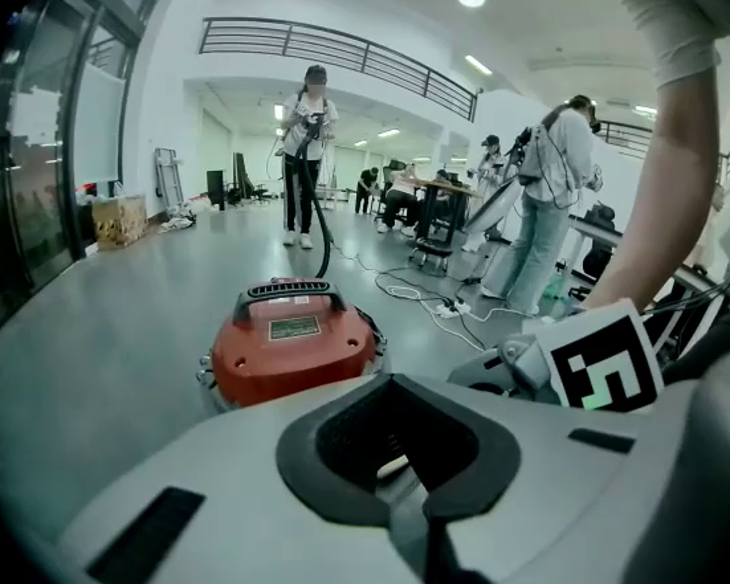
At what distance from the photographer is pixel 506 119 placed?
3137mm

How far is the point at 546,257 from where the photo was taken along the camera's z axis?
3.413ft

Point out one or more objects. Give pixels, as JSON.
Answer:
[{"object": "vacuum cleaner", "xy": [293, 347]}]

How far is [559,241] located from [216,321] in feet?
6.868

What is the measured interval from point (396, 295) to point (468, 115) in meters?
6.250

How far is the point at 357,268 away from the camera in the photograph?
5.176ft

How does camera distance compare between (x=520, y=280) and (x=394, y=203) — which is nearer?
(x=520, y=280)

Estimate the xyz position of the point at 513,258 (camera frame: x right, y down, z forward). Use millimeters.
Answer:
(1133, -246, 1268)

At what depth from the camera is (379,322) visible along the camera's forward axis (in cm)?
99.5

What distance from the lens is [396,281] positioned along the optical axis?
1439 mm

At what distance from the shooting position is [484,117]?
3.642 m

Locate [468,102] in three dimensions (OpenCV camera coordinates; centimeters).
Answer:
(277.9, -540.3, 377.5)

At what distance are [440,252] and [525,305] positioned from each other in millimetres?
809

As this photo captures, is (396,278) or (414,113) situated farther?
(414,113)

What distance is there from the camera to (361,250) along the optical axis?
1.996 meters

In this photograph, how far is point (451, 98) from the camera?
360.9cm

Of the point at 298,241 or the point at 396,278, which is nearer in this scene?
the point at 396,278

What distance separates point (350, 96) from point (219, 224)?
351.5 cm
